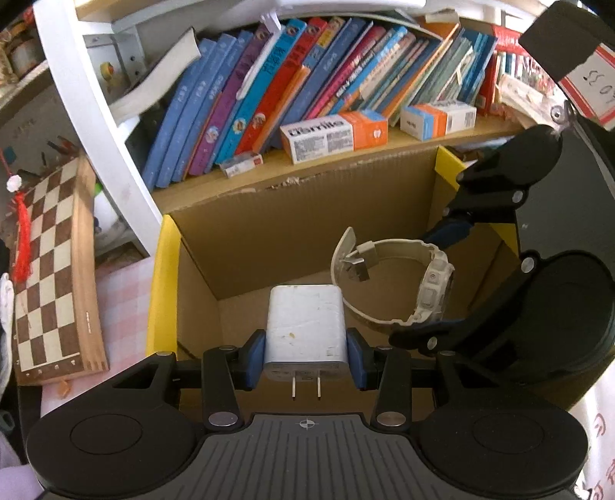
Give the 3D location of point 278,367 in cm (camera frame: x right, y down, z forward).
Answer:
(-1.4, 4.8, 12.9)

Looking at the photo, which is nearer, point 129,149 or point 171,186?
point 129,149

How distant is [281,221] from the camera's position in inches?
8.94

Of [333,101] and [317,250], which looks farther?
[333,101]

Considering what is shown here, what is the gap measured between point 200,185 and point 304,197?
0.214 meters

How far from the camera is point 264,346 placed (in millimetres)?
135

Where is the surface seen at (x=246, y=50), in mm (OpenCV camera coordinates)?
(-78, -271, 281)

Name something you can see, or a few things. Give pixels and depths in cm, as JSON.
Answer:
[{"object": "shorter carton", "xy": [438, 117], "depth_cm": 36.3}, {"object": "toothpaste carton", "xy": [332, 134], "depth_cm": 34.9}]

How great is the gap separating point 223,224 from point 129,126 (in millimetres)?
213

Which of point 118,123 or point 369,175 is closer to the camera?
point 369,175

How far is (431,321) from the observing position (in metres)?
0.149

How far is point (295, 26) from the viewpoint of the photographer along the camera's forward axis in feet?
0.897

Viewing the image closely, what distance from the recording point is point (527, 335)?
3.18 inches

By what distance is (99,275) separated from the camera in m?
0.342

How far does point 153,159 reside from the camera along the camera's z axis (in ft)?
1.119

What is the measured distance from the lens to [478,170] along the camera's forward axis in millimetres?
151

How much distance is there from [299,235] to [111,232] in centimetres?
32.3

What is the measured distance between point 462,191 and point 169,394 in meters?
0.189
